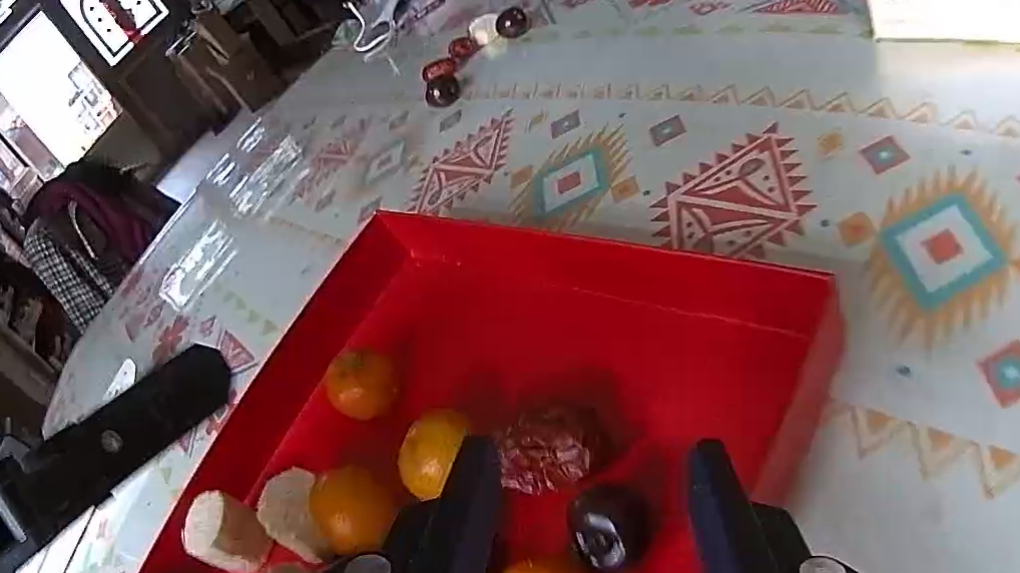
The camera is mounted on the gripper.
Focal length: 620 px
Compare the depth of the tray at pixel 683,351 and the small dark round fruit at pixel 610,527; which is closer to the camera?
The small dark round fruit.

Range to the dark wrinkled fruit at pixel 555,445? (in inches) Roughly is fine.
About 7 inches.

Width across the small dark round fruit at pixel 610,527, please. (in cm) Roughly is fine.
About 2 centimetres.

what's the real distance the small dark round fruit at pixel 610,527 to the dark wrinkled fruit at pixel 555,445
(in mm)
About 35 millimetres.

